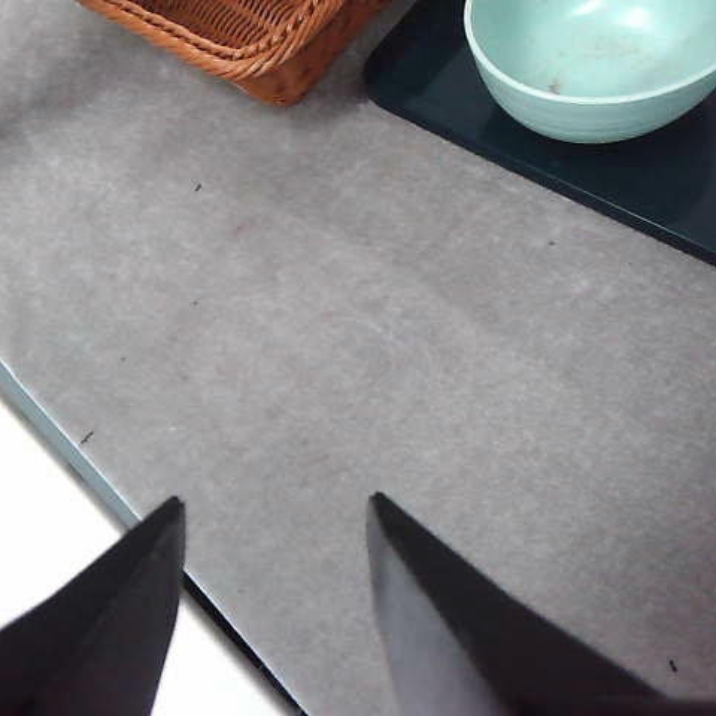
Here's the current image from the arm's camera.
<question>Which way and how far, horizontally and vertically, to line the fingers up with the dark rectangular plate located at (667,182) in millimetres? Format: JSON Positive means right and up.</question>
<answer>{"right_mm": 178, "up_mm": 35}</answer>
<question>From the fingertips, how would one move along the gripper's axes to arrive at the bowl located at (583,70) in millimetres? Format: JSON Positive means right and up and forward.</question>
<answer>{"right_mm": 156, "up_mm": 83, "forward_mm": 265}</answer>
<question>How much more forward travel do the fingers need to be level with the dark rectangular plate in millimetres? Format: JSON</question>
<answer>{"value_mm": 209}</answer>
